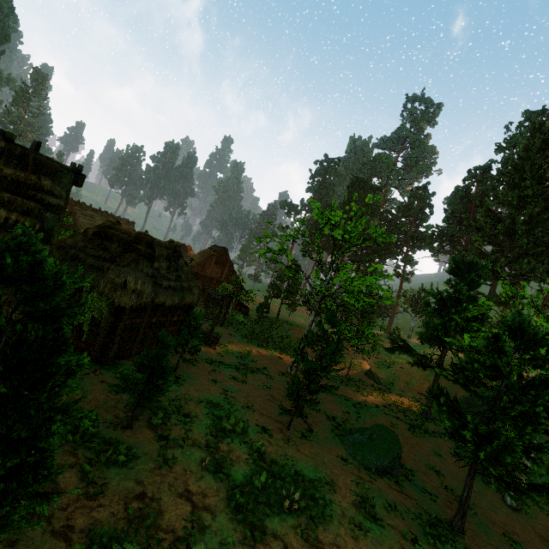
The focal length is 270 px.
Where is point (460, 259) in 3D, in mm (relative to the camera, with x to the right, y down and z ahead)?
(15720, -1271, 23234)

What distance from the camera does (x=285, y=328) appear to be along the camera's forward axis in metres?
35.0

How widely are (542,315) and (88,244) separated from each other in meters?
24.2

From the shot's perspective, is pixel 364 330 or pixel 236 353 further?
pixel 364 330

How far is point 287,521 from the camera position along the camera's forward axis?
332 inches

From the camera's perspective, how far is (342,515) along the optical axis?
9.43m

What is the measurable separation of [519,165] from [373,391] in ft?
121

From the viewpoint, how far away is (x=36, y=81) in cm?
7119

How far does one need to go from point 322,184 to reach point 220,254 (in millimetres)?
36515

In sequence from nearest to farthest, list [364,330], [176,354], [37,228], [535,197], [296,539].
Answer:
[296,539] → [37,228] → [176,354] → [364,330] → [535,197]

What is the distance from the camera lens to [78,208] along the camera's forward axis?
136 feet

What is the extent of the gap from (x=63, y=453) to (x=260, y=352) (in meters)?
16.6

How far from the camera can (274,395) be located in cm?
1733

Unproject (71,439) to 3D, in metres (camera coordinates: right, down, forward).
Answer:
(-6.18, 5.03, 8.37)

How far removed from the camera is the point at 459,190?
4562cm

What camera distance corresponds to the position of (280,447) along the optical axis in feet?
39.5

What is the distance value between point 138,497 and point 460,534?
1181 cm

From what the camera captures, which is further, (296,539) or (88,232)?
(88,232)

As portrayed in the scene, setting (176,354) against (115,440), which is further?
(176,354)

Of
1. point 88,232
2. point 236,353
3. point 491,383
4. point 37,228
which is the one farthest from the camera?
point 236,353

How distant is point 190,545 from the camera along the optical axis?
6816 mm

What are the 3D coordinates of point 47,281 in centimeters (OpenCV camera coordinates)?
(-312, 10, 377)

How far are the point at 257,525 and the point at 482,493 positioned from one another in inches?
517
